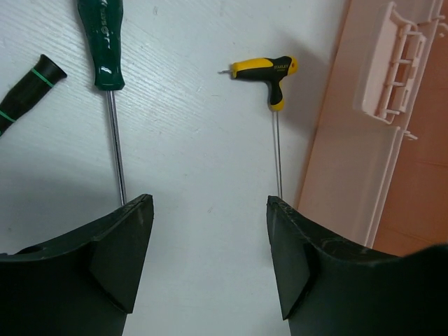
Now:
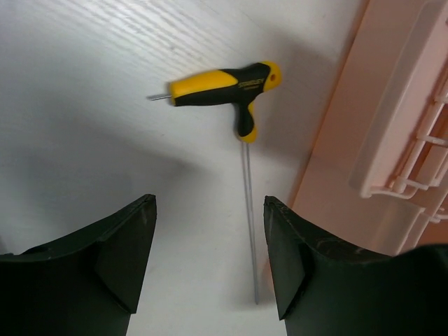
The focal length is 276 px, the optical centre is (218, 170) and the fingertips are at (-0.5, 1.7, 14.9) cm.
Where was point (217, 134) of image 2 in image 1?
[256, 104]
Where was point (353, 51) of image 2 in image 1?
[338, 57]
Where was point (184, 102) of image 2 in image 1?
[241, 76]
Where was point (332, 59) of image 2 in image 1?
[325, 62]
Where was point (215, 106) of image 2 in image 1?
[257, 83]
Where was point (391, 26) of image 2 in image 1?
[360, 37]
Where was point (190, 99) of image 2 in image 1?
[245, 74]
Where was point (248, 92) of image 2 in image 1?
[278, 73]
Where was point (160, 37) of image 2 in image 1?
[228, 36]
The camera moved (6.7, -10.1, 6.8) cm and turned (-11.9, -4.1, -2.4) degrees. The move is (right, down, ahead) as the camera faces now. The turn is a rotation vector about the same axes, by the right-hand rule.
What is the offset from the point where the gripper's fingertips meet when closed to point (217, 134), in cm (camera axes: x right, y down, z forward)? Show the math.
Match in image 1: (256, 104)
Lens distortion: small
Corrected for the turn = (256, 104) rotated by (11.9, 4.1, 2.4) degrees = (284, 40)
Parallax in y = 40 - 134 = -94 px
Pixels from centre = 40 - 170 = -130 px
Depth = (focal length * move down - pixels from centre * move ahead) / parallax = (276 * (-10.1) - (-130) * 6.8) / (-94) = (-2787.6 - (-884)) / (-94) = -1903.6 / (-94) = 20.3 cm
Right of the camera = (x - centre x) * depth / focal length = (217 - 218) * 20.3 / 276 = -0.1 cm
Down from the camera = (y - centre y) * depth / focal length = (134 - 170) * 20.3 / 276 = -2.6 cm
From the fingertips = (right, down, depth) - fingertips = (-0.1, -2.6, 20.3) - (-0.5, 1.7, 14.9) = (0.4, -4.3, 5.4) cm
Is that point where the fingertips would close? no
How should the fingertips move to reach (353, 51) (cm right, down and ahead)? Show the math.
Match in image 1: (338, 57)
Lens distortion: small
Corrected for the turn = (338, 57) rotated by (11.9, 4.1, 2.4) degrees = (385, -17)
Parallax in y = -17 - 51 = -68 px
Pixels from centre = -17 - 170 = -187 px
Depth = (focal length * move down - pixels from centre * move ahead) / parallax = (276 * (-10.1) - (-187) * 6.8) / (-68) = (-2787.6 - (-1271.6)) / (-68) = -1516 / (-68) = 22.3 cm
Right of the camera ≈ 11.1 cm
Down from the camera ≈ -9.8 cm
From the fingertips = (right, down, depth) - fingertips = (11.1, -9.8, 22.3) - (-0.5, 1.7, 14.9) = (11.6, -11.5, 7.4) cm
Is that point where the fingertips would close? no
